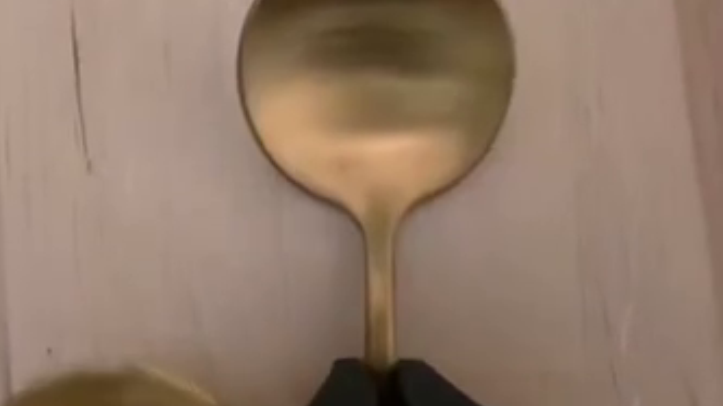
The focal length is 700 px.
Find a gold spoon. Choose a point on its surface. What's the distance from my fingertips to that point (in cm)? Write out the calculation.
Where the fingertips would meet: at (392, 383), depth ≈ 10.9 cm
Gold spoon: at (376, 46), depth ≈ 9.9 cm
Forward = object depth − fingertip depth = 9.9 − 10.9 = -1.0 cm
Right of the fingertips ≈ -0.3 cm
Down from the fingertips ≈ -4.9 cm
Straight-line distance = √(forward² + right² + down²) = √((-1.0)² + (-0.3)² + (-4.9)²) = 5.0 cm
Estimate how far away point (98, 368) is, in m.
0.10
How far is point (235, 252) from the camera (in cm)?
10.5
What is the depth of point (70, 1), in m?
0.11
